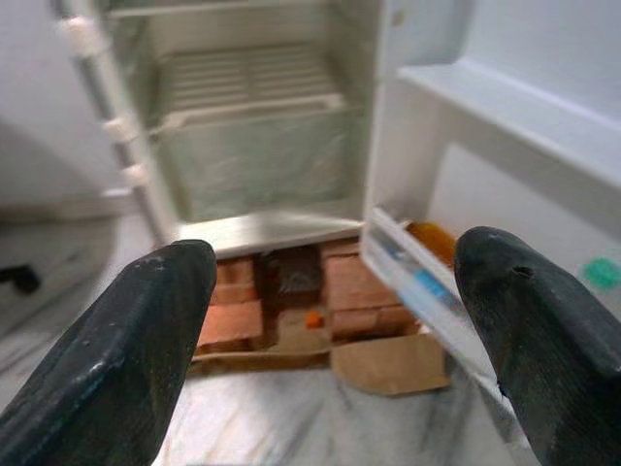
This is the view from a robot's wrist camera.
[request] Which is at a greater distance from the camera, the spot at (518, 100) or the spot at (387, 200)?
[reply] spot at (387, 200)
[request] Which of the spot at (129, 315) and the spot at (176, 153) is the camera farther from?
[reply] spot at (176, 153)
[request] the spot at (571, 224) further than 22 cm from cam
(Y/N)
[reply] Y.
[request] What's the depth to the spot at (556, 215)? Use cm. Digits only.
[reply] 43.1
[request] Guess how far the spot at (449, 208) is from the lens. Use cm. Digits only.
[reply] 58.8
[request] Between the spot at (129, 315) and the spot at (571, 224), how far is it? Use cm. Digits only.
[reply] 46.7
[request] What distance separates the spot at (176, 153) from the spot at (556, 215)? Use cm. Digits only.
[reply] 60.6
